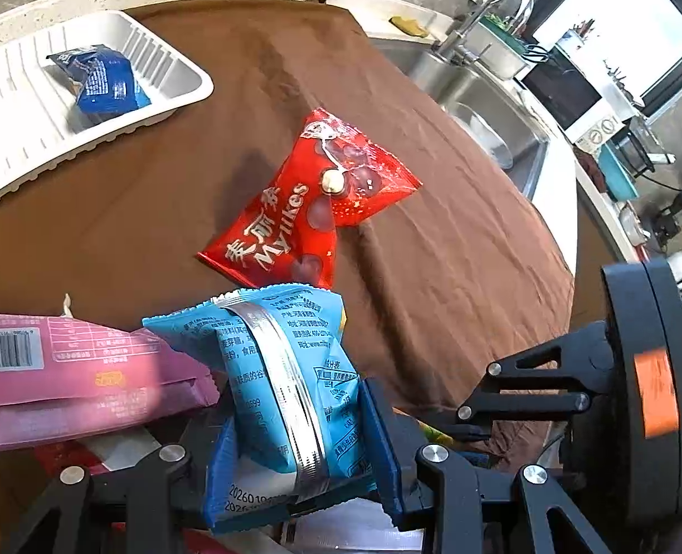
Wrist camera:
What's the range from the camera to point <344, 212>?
16.8 cm.
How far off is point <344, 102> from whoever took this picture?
31.7 cm.
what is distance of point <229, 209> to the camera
20.0 cm.
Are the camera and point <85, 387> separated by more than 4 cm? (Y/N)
Y.
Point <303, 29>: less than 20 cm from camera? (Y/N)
N.
